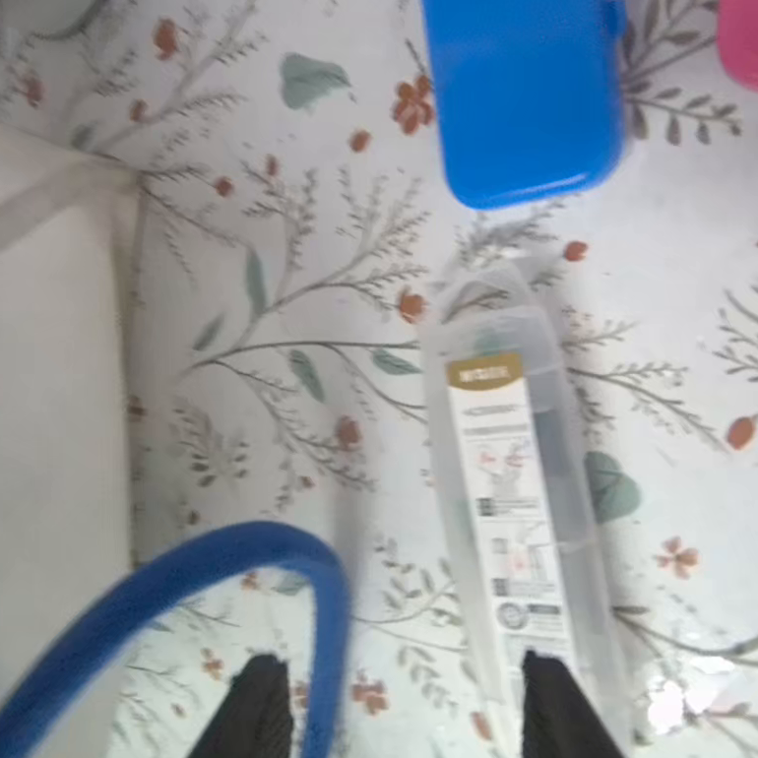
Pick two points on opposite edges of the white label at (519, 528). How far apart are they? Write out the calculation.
Physical size ≈ 2.4 cm
Edges: (473, 537), (552, 522)
Apparent size = √((552 - 473)² + (537 - 522)²) = 80 px
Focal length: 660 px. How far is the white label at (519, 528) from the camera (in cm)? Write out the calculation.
Depth = focal length × physical size / apparent size = 660 × 2.4 / 80 = 19.8 cm
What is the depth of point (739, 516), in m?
0.172
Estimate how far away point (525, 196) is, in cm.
18.3
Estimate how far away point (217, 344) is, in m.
0.279
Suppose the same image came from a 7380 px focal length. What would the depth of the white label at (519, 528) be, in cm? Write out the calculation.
Depth = focal length × physical size / apparent size = 7380 × 2.4 / 80 = 221.4 cm
